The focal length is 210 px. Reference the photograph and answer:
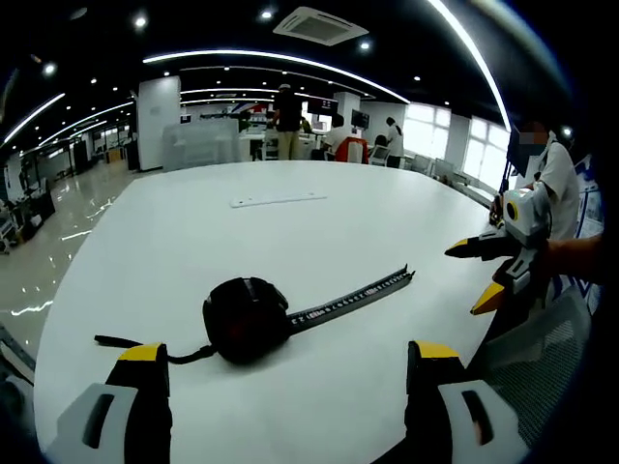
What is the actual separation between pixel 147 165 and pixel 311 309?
5.785 m

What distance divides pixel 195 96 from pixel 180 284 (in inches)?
269.20

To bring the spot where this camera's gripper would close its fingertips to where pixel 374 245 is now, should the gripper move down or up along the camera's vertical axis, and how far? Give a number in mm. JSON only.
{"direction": "up", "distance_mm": 58}

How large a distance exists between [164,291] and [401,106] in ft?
23.357

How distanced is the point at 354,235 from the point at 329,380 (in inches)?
12.11

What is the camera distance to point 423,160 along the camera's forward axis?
130.97 inches

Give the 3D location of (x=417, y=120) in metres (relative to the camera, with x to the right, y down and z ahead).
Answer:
(3.452, -3.689, 4.512)

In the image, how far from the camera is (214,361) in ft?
0.621

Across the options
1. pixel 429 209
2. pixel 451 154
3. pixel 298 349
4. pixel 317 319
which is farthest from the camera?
pixel 451 154

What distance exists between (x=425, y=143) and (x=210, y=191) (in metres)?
6.184

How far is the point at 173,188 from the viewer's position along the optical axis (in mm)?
636

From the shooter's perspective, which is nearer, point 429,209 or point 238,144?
point 429,209

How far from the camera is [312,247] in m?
0.379

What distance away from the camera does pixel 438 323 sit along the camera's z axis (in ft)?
0.790

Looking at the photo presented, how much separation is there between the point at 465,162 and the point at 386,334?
18.747ft

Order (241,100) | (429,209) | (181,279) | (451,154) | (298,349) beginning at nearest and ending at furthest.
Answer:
(298,349), (181,279), (429,209), (451,154), (241,100)

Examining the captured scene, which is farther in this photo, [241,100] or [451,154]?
[241,100]

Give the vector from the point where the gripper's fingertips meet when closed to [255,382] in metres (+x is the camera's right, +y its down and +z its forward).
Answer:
(-0.050, 0.085, 0.060)

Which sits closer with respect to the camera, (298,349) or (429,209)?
(298,349)

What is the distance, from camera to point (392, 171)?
1089 millimetres

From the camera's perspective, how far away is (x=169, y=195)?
56.9 centimetres

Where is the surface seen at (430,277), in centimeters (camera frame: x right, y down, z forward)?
(24.4, 6.2, 32.6)

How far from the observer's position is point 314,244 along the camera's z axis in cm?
39.2

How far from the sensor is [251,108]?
526.9cm

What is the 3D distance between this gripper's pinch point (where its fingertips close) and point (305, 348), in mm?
117

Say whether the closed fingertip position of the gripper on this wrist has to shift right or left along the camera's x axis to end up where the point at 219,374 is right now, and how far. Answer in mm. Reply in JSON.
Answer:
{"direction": "left", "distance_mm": 91}

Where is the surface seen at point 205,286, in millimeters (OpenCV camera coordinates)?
(-142, 62, 280)
